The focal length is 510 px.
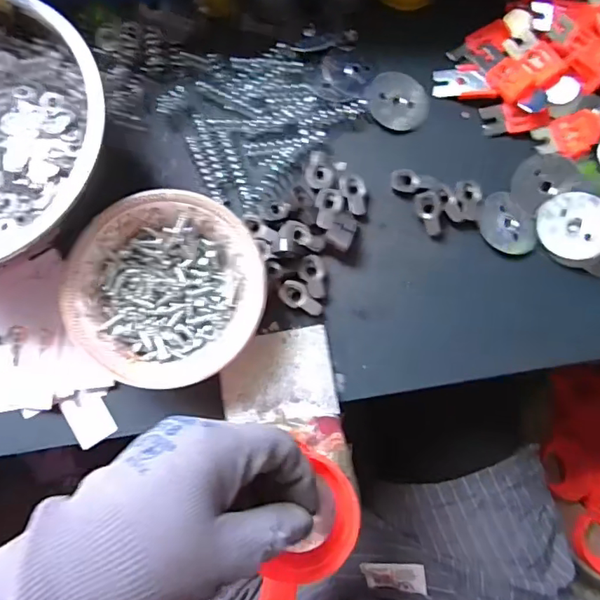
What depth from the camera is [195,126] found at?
0.373 meters

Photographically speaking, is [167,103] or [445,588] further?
[445,588]

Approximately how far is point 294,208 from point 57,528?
0.243 metres

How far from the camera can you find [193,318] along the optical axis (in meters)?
0.339

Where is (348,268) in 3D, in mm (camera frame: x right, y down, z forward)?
(34, -23, 366)

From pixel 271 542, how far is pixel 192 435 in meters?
0.058

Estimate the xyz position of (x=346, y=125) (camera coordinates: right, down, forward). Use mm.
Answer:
(35, -130, 378)

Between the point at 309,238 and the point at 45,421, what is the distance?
0.721 ft

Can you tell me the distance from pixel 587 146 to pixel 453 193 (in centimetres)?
10.2

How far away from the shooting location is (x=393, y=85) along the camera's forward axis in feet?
1.266

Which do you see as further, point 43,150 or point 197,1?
point 197,1

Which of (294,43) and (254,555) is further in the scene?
(294,43)

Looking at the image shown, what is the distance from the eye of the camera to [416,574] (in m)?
0.443

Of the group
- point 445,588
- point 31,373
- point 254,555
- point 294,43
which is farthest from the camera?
point 445,588

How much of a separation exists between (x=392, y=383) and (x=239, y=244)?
0.145m

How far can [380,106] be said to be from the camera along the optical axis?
38.1 centimetres

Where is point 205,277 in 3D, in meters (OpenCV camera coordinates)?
(-0.064, -0.016, 0.346)

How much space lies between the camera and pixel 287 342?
354 millimetres

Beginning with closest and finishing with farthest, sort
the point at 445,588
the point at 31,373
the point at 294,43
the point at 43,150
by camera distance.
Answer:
the point at 43,150
the point at 31,373
the point at 294,43
the point at 445,588

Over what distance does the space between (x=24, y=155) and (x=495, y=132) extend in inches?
12.67

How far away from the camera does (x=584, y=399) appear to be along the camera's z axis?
758 mm

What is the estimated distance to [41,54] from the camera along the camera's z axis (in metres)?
0.320

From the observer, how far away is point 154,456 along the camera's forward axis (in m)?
0.216
